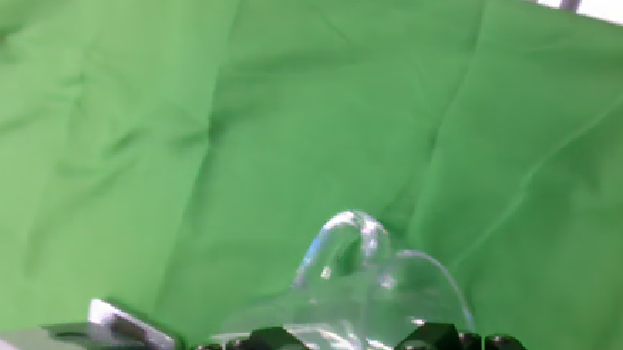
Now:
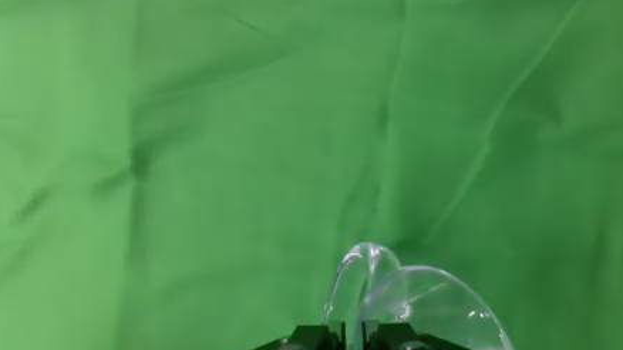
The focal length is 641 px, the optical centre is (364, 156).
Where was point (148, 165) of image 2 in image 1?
[222, 132]
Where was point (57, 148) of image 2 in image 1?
[152, 98]
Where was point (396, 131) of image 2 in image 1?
[441, 159]
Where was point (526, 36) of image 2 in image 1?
[585, 100]
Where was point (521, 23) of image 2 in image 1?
[582, 86]
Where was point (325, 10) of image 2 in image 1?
[404, 30]
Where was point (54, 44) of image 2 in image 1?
[169, 5]
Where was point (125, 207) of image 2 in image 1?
[196, 164]
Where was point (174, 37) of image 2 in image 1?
[268, 23]
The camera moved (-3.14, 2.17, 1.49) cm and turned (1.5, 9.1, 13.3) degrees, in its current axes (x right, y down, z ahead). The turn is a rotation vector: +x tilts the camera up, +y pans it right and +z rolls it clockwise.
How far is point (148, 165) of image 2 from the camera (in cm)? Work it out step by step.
Same point in image 1: (222, 132)
Lens distortion: small
Without the rotation = (222, 132) rotated by (-1.5, -9.1, -13.3) degrees = (111, 195)
Disparity in x = 111 - 148 = -37 px
Pixels from centre = 111 - 364 = -253 px
Depth = (focal length * move right - pixels from centre * move ahead) / disparity = (641 * (-3.14) - (-253) * 1.49) / (-37) = (-2012.74 - (-376.97)) / (-37) = -1635.77 / (-37) = 44.2 cm
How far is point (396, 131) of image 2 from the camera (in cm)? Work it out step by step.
Same point in image 1: (441, 159)
Lens distortion: small
Without the rotation = (441, 159) rotated by (-1.5, -9.1, -13.3) degrees = (340, 170)
Disparity in x = 340 - 396 = -56 px
Pixels from centre = 340 - 364 = -24 px
Depth = (focal length * move right - pixels from centre * move ahead) / disparity = (641 * (-3.14) - (-24) * 1.49) / (-56) = (-2012.74 - (-35.76)) / (-56) = -1976.98 / (-56) = 35.3 cm
